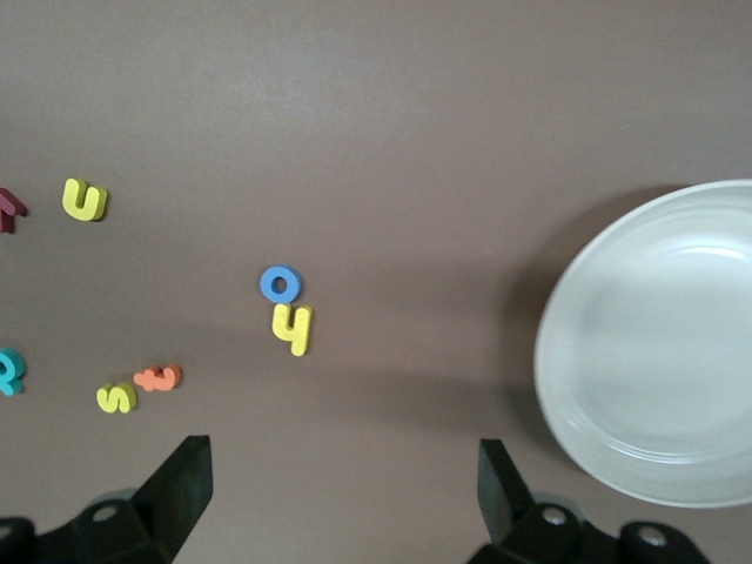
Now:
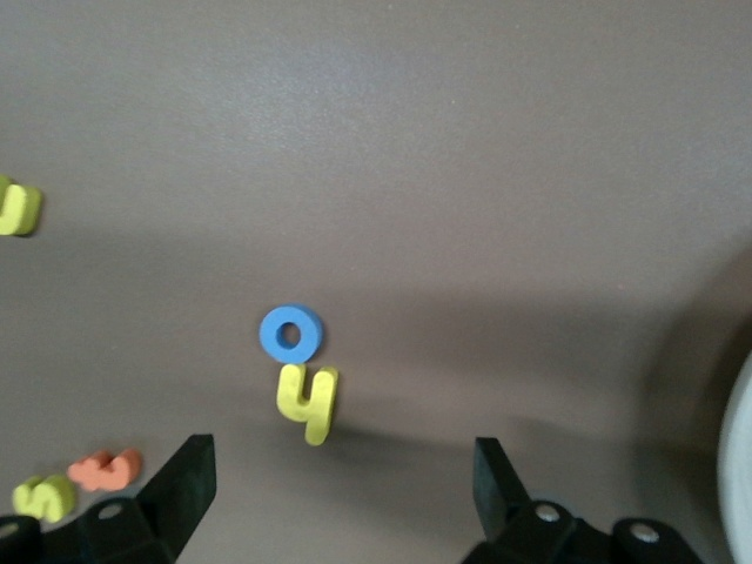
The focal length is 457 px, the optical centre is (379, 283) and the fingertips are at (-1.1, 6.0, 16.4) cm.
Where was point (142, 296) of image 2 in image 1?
[179, 261]
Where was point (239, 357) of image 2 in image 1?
[246, 300]
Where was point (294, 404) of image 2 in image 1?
[283, 329]
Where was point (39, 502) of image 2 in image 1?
[114, 399]
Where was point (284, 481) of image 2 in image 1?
[279, 380]
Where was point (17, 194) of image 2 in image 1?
[92, 193]
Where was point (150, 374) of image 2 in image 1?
[186, 313]
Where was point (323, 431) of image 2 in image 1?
[303, 347]
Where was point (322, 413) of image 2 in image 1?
[302, 335]
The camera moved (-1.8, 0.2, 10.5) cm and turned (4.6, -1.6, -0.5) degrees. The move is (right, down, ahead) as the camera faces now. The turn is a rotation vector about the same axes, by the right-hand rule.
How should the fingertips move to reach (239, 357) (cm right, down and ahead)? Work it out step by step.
In image 1: (246, 300)
Lens distortion: small, but there's too little parallax to triangulate reliably
Estimated depth ≈ 20.2 cm
Right of the camera = (x - centre x) × depth / focal length = (239 - 379) × 20.2 / 457 = -6.2 cm
Down from the camera = (y - centre y) × depth / focal length = (357 - 283) × 20.2 / 457 = 3.3 cm
Offset = (right, down, depth) - fingertips = (-6.2, 3.3, 20.2) - (-1.1, 6.0, 16.4) = (-5.1, -2.7, 3.8) cm
If I closed now, would that point be between the fingertips? no
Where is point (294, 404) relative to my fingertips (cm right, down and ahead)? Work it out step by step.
In image 1: (283, 329)
Lens distortion: small
With the camera's turn undone = (283, 329) rotated by (-4.6, 1.6, 0.5) degrees = (295, 365)
Disparity in y = 365 - 404 = -39 px
Pixels from centre = 365 - 283 = 82 px
Depth = (focal length × move down - pixels from centre × move ahead) / disparity = (457 × 0.2 - 82 × 10.5) / (-39) = (91.4 - 861) / (-39) = -769.6 / (-39) = 19.7 cm
Right of the camera = (x - centre x) × depth / focal length = (294 - 379) × 19.7 / 457 = -3.7 cm
Down from the camera = (y - centre y) × depth / focal length = (404 - 283) × 19.7 / 457 = 5.2 cm
Offset = (right, down, depth) - fingertips = (-3.7, 5.2, 19.7) - (-1.1, 6.0, 16.4) = (-2.6, -0.8, 3.3) cm
If I closed now, would that point be between the fingertips? no
